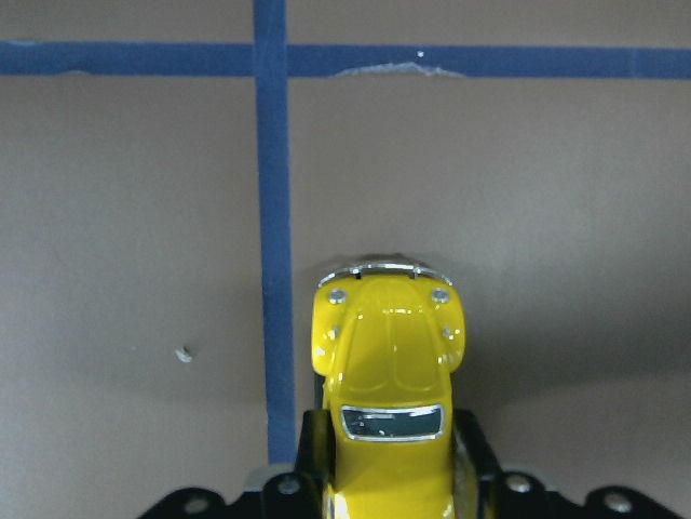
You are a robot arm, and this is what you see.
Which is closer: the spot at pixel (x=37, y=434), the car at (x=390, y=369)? car at (x=390, y=369)
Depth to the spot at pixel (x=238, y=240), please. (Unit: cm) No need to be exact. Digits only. 17
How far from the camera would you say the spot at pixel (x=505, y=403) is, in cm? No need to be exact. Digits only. 18
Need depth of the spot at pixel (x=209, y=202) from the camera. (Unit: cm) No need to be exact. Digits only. 16
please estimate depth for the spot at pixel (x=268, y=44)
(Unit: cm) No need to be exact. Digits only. 16
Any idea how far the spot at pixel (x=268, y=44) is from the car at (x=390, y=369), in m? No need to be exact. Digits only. 0.11
